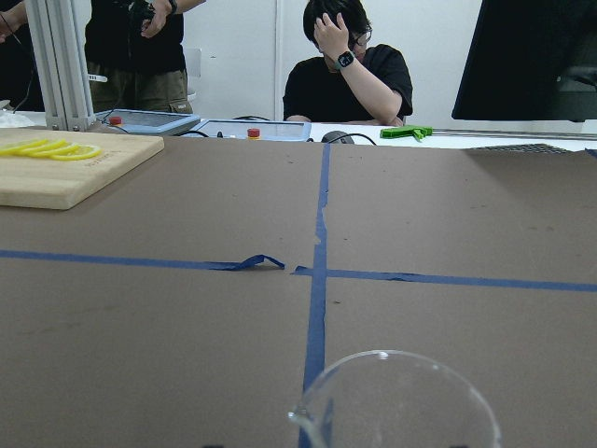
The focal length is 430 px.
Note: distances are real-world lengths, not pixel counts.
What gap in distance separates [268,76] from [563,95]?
1923mm

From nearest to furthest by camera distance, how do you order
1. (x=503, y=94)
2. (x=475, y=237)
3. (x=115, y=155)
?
(x=475, y=237) < (x=115, y=155) < (x=503, y=94)

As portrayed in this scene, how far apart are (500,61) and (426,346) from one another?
1.937ft

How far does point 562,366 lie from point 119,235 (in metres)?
0.33

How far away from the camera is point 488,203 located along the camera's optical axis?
46.5cm

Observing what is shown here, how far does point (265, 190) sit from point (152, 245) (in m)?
0.16

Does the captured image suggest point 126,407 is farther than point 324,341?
No

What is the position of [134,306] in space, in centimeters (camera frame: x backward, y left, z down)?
(-27.2, 10.4, 5.3)

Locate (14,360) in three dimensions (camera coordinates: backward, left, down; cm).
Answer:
(-22.5, 14.9, 7.2)

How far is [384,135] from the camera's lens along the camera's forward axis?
1180mm

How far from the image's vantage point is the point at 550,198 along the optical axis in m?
0.48

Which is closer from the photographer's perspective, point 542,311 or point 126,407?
point 126,407

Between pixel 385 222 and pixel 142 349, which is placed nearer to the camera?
pixel 142 349

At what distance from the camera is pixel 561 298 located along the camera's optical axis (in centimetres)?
29.8

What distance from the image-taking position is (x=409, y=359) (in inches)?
9.31

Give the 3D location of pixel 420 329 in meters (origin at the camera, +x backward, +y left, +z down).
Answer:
(-0.261, -0.073, 0.064)

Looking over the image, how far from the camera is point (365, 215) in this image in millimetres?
421

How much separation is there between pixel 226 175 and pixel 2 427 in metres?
0.37

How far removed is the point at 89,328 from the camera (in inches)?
9.91

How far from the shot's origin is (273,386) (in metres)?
0.21

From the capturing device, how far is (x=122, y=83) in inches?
62.08

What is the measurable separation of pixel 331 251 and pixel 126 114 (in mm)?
1053

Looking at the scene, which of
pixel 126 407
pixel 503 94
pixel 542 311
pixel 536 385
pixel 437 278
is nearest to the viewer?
pixel 126 407
